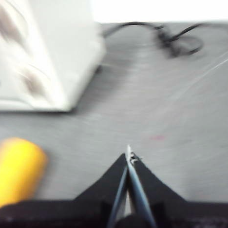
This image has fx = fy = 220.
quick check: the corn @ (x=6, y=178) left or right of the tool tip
Left
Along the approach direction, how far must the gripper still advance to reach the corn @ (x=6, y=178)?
8.2 cm
